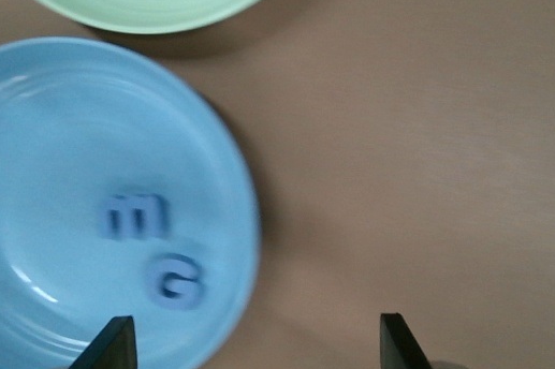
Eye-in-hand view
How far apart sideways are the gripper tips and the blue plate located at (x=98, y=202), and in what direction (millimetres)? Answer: 98 left
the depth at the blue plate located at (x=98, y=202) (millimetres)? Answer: 242
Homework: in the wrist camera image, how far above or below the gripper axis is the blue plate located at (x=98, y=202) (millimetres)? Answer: 31 up
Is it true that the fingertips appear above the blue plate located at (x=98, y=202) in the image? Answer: no
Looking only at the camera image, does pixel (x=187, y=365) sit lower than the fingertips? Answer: yes
